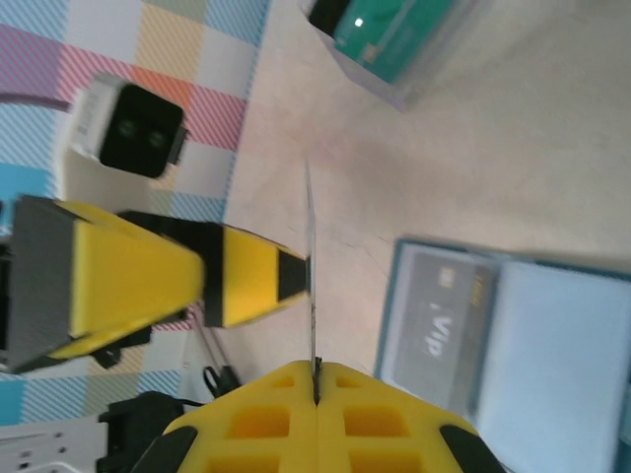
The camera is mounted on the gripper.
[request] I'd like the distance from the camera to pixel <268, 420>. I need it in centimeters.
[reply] 7.0 centimeters
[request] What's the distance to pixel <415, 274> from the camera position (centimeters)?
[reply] 24.7 centimeters
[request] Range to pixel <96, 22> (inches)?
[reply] 20.6 inches
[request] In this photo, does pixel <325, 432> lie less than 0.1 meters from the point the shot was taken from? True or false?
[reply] true
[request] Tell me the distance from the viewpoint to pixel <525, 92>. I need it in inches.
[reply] 8.2 inches
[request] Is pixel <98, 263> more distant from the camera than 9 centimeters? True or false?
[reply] true
